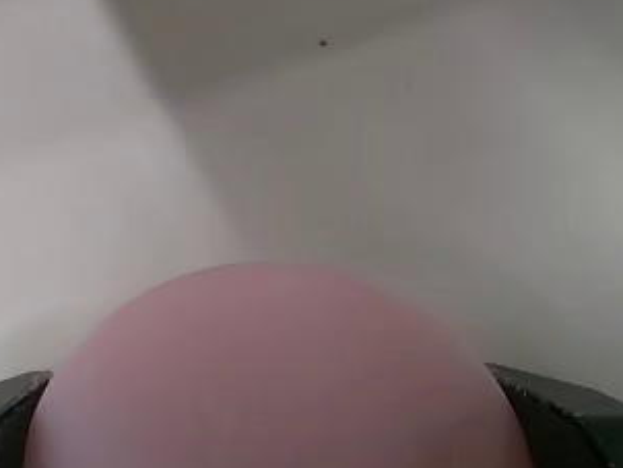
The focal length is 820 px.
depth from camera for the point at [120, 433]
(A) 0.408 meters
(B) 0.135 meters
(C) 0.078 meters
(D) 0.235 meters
C
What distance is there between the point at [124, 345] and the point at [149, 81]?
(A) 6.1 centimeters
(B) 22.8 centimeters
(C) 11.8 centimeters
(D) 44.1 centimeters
A
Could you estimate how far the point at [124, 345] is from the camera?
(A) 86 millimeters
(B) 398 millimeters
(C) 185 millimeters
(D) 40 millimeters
A
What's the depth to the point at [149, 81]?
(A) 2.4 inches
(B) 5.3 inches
B
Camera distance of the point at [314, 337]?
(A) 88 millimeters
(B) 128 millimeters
A
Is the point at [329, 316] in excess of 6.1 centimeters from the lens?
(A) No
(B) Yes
B
